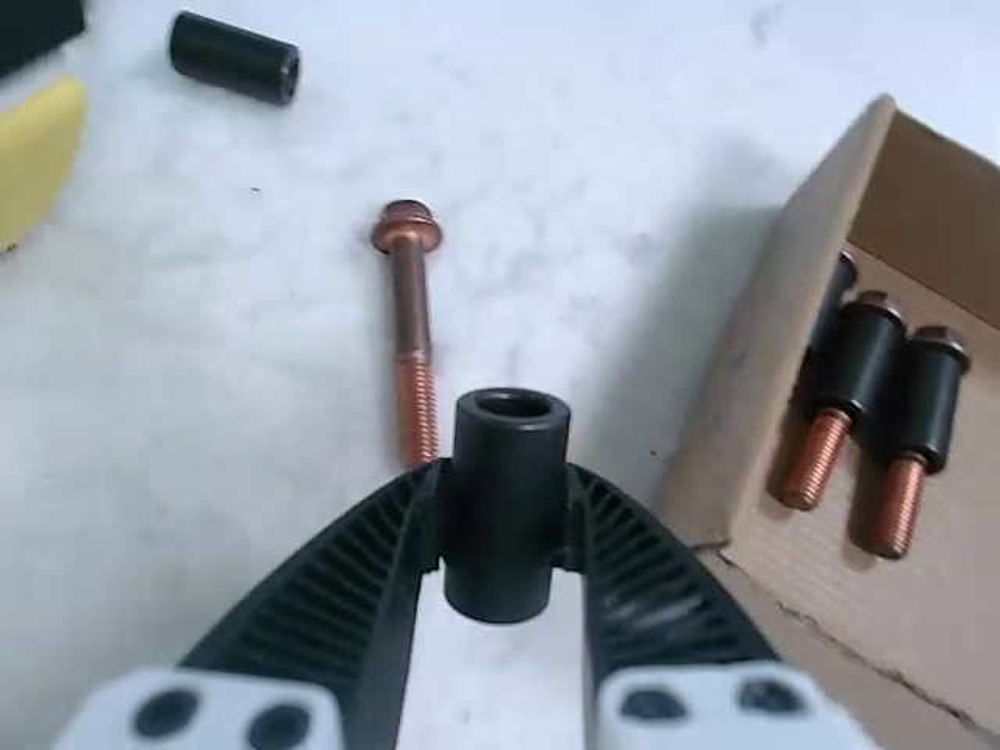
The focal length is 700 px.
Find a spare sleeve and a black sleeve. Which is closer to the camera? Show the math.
Spare sleeve: pixel (235, 58), depth ≈ 20.1 cm
Black sleeve: pixel (508, 538), depth ≈ 11.9 cm
Compare the depths: 11.9 < 20.1
Closer: black sleeve
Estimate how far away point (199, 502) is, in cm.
16.3
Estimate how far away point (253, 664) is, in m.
0.082
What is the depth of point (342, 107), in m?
0.221
